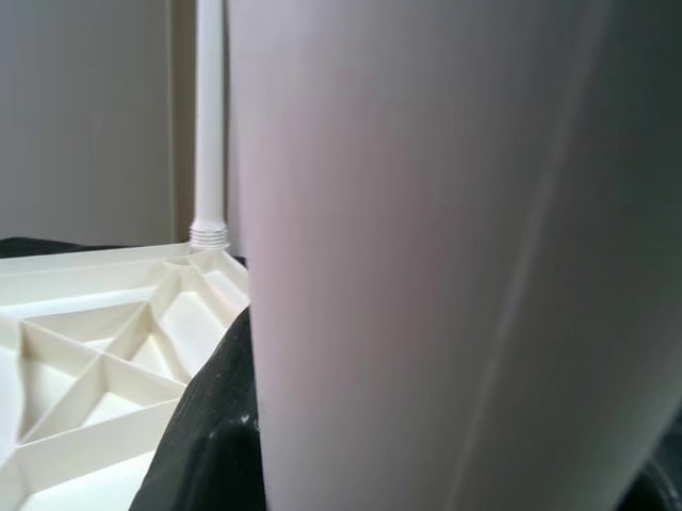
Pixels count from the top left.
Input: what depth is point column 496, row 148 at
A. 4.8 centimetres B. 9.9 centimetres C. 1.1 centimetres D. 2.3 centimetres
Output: A
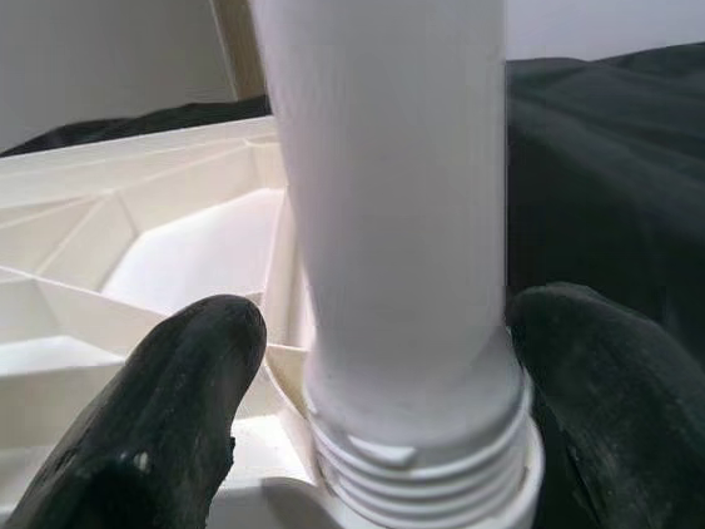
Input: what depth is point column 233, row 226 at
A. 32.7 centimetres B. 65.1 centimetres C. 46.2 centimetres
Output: A
